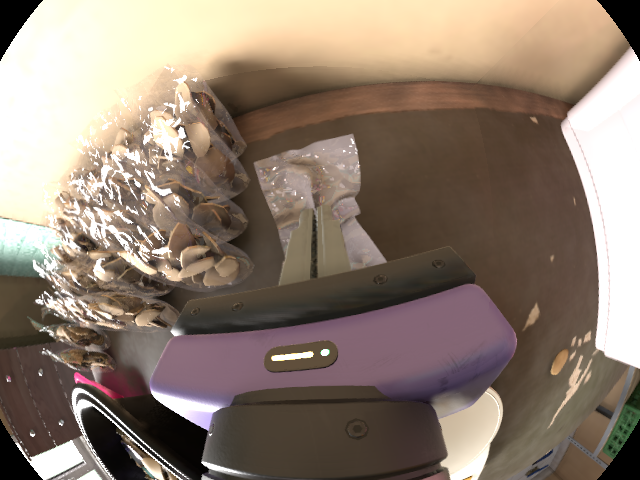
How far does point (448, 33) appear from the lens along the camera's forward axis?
0.406 ft

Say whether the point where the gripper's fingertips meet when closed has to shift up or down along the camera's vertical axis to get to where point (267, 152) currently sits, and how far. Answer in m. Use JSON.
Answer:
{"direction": "up", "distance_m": 0.072}

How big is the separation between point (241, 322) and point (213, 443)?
0.041 m

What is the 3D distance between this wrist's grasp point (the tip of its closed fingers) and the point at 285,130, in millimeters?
106

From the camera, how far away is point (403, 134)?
19.2 centimetres

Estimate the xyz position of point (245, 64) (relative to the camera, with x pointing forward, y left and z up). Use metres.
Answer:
(0.154, 0.070, 0.166)

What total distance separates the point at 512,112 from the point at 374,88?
0.194m

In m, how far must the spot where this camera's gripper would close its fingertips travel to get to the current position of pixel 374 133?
0.104

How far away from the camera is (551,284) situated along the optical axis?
15.0cm

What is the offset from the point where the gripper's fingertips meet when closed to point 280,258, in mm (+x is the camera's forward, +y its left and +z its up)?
(9, 34, -33)

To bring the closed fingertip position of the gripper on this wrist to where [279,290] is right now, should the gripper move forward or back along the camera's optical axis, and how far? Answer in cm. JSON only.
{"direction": "back", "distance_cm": 10.9}

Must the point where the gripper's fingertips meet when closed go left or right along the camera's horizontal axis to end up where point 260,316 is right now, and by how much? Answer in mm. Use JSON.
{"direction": "left", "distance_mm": 18}

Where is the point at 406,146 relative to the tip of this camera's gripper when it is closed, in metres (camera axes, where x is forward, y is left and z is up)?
(0.005, -0.085, 0.074)

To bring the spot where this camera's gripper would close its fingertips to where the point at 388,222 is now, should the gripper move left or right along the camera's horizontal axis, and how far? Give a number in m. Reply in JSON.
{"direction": "right", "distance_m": 0.060}

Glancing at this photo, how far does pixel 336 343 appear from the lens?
0.050m

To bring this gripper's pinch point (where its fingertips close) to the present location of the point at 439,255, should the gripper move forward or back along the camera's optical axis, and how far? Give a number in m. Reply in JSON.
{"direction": "back", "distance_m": 0.116}

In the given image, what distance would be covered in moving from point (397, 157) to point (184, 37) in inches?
8.76

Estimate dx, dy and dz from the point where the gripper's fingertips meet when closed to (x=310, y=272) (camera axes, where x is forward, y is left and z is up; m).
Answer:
(-0.084, 0.003, -0.032)

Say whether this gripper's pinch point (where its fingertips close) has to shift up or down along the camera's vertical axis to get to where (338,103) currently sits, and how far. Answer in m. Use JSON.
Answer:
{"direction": "up", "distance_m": 0.129}

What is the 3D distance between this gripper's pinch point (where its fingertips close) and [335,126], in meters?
0.100
